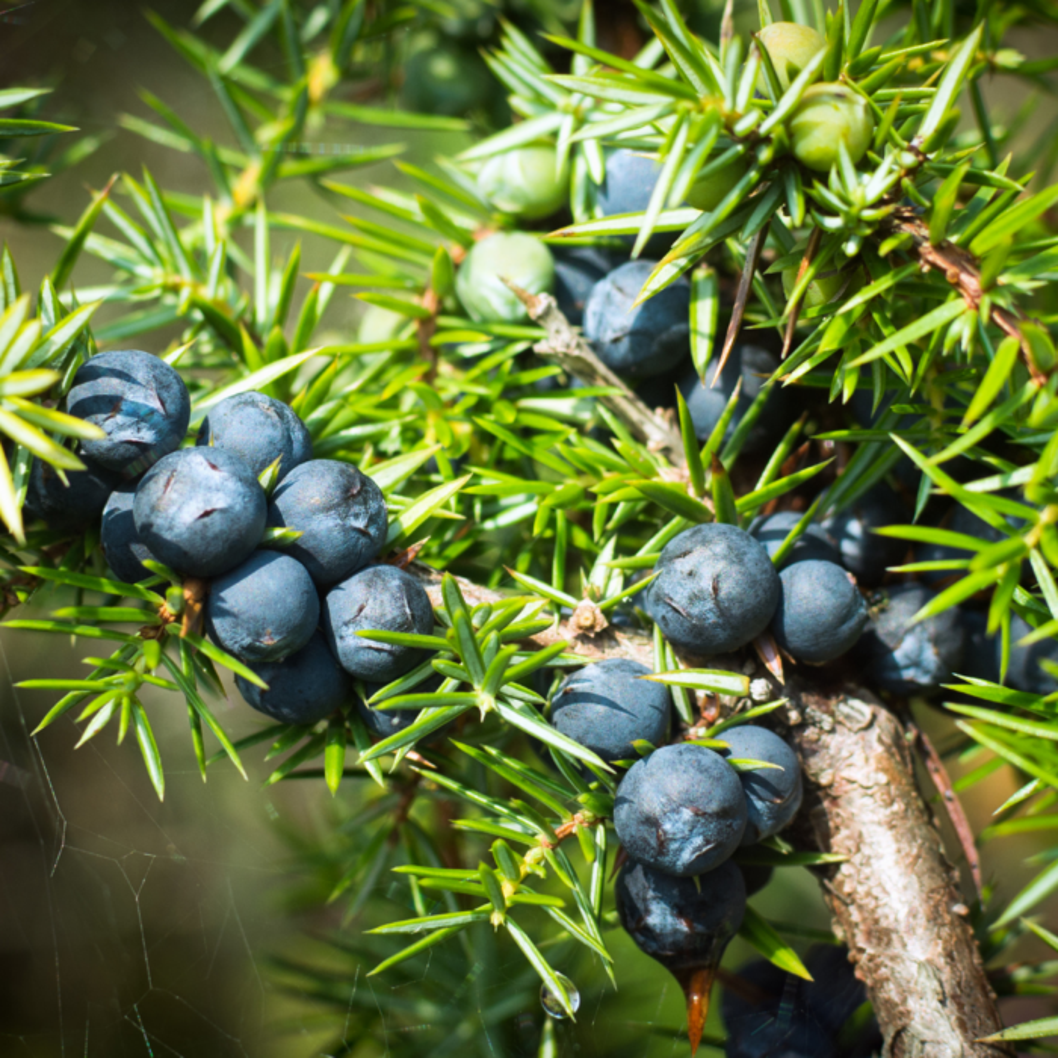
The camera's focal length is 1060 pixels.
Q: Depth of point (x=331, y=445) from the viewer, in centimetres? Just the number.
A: 6.9
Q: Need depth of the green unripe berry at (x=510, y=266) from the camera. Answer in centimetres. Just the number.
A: 7.7
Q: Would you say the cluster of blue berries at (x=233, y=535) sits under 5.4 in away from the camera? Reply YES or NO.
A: YES
